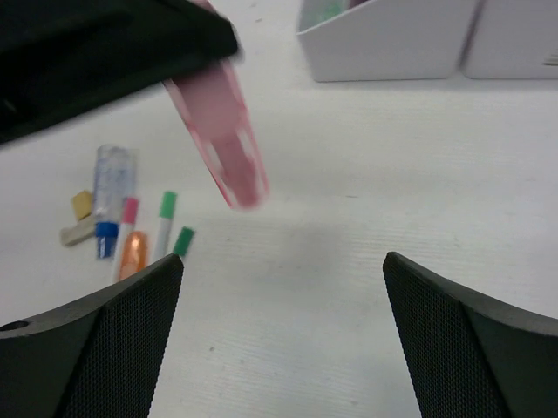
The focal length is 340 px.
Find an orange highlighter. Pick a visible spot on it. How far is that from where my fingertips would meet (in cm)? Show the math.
Where the fingertips would meet: at (282, 255), depth ≈ 14.9 cm
Orange highlighter: at (134, 254), depth ≈ 35.8 cm
Forward = object depth - fingertip depth = 35.8 - 14.9 = 20.9 cm
Right of the fingertips ≈ -15.7 cm
Down from the fingertips ≈ 2.4 cm
Straight-line distance = sqrt(forward^2 + right^2 + down^2) = sqrt(20.9^2 + (-15.7)^2 + 2.4^2) = 26.2 cm
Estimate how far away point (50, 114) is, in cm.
10.6
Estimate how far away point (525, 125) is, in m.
0.297
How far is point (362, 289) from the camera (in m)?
0.298
